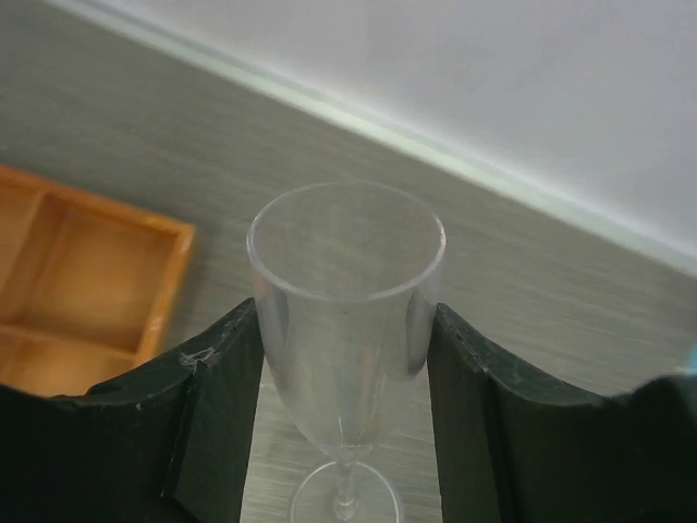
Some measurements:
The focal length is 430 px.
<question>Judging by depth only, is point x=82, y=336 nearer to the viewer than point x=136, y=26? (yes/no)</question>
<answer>Yes.</answer>
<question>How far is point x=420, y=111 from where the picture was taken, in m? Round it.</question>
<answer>0.37 metres.</answer>
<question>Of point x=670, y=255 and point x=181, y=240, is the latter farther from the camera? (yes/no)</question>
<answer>No.</answer>
